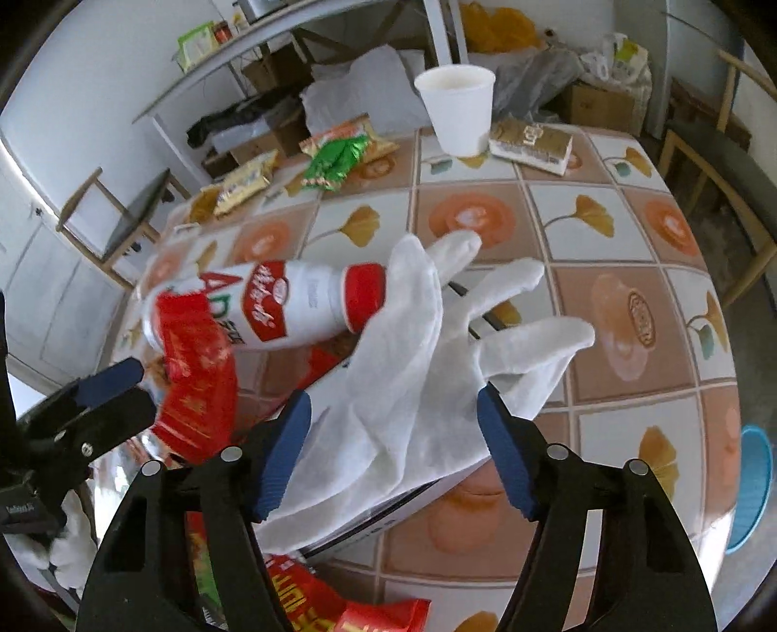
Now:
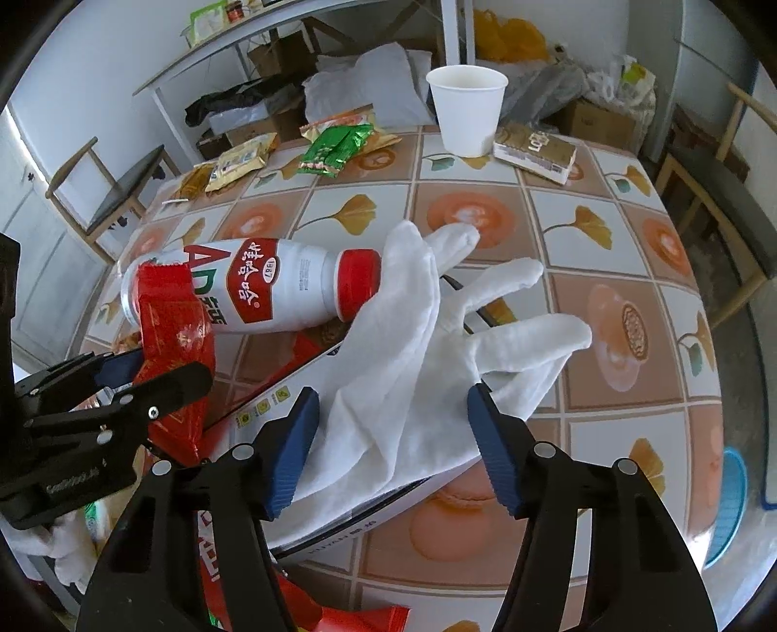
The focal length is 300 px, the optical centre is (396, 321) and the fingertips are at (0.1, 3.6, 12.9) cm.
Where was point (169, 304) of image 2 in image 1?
[189, 329]
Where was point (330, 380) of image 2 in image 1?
[343, 391]
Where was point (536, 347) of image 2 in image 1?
[539, 349]
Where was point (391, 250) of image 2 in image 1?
[395, 265]
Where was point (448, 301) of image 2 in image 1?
[453, 310]
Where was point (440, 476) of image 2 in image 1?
[451, 477]
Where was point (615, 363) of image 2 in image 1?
[622, 353]
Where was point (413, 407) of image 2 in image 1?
[420, 413]
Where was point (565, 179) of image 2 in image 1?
[563, 169]
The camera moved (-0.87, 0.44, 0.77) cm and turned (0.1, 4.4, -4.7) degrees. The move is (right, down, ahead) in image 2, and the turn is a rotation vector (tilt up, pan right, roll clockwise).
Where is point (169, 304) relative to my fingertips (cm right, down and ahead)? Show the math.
Match in image 1: (189, 329)
Lens distortion: too large to triangulate
Depth ≈ 13.0 cm
Right of the camera ≈ -12.5 cm
Down from the camera ≈ -1.0 cm
Offset = (right, down, depth) - fingertips = (-12.5, -1.0, 13.0) - (0.1, 3.6, 12.9) = (-12.6, -4.6, 0.1) cm
Is that point where the fingertips would close? no
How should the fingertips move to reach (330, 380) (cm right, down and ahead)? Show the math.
Match in image 1: (343, 391)
Lens distortion: small
With the camera's turn undone = (343, 391) rotated by (-0.1, -4.4, 4.7) degrees = (313, 387)
Parallax in x = 313 - 330 = -17 px
Pixels from centre = 313 - 396 = -83 px
Depth = (focal length × move right - pixels from centre × move ahead) / parallax = (300 × (-0.87) - (-83) × 0.77) / (-17) = (-261 - (-63.91)) / (-17) = -197.09 / (-17) = 11.6 cm
Right of the camera = (x - centre x) × depth / focal length = (330 - 396) × 11.6 / 300 = -2.6 cm
Down from the camera = (y - centre y) × depth / focal length = (380 - 321) × 11.6 / 300 = 2.3 cm
Offset = (right, down, depth) - fingertips = (-2.6, 2.3, 11.6) - (0.1, 3.6, 12.9) = (-2.7, -1.3, -1.3) cm
Is that point where the fingertips would close? maybe
